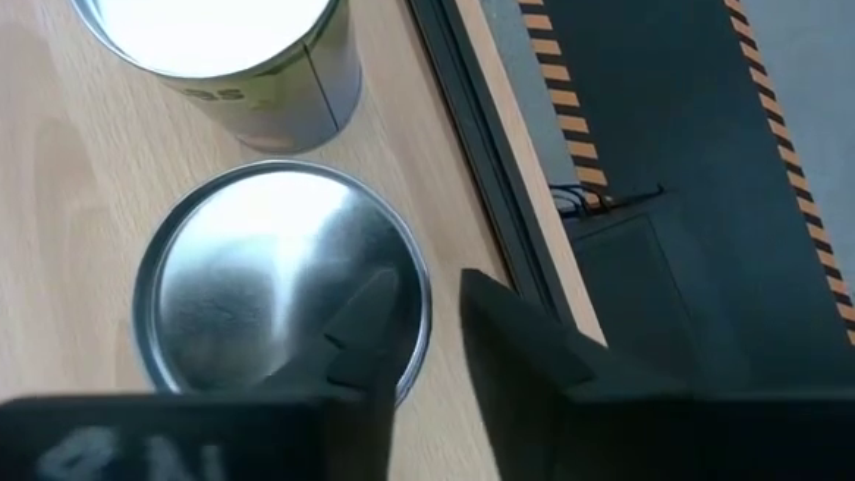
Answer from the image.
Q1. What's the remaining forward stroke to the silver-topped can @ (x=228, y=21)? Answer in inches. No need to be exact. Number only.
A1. 1

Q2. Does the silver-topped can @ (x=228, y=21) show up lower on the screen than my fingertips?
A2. no

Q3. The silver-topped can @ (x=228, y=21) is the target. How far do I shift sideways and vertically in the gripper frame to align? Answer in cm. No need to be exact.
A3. left: 5; up: 6

